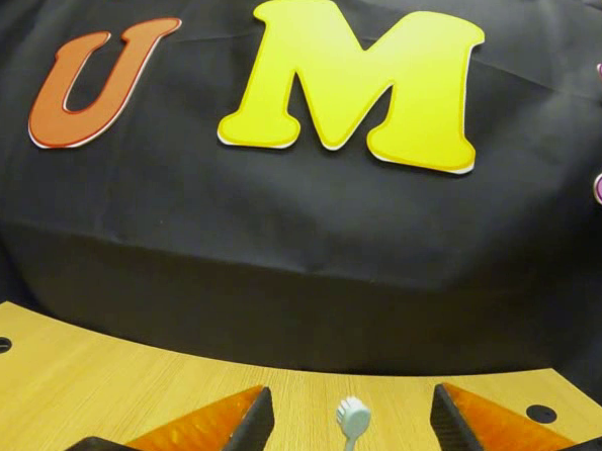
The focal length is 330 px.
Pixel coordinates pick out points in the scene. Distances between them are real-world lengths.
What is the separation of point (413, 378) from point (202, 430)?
43.8 centimetres

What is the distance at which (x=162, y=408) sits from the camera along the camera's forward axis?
0.306 m

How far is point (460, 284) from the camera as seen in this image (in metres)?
0.407

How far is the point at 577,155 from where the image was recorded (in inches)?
14.32

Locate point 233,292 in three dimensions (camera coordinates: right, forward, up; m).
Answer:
(-0.094, 0.425, -0.101)

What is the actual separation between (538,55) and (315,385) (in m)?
0.706

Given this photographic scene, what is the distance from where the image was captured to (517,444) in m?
0.065

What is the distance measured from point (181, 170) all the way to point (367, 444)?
1.494 feet

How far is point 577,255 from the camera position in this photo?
15.69 inches

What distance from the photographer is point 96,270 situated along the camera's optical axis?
1.404 feet

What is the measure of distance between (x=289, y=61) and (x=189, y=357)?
1.645 feet

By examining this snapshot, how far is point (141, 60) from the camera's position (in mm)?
414

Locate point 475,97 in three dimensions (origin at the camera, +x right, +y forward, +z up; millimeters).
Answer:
(242, 393, 224)

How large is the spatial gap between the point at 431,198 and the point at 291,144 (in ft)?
0.660

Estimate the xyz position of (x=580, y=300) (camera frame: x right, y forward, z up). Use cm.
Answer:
(49.4, 40.3, -14.0)

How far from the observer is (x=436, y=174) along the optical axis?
0.403 m

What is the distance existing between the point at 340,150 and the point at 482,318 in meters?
0.349

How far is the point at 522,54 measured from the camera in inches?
14.72
